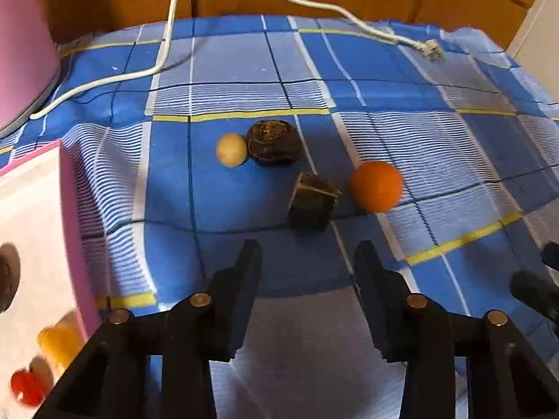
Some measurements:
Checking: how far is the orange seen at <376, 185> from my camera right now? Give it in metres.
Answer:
Approximately 0.191m.
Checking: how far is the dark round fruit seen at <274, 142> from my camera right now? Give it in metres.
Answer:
Approximately 0.204m.
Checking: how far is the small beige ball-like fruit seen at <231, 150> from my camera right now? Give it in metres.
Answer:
Approximately 0.195m.
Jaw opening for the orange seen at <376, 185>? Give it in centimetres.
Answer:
Close to 4.0cm.
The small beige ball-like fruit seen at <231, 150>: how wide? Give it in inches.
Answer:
0.9in
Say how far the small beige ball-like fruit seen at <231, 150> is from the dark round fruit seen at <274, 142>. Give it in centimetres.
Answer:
My estimate is 3.2cm.
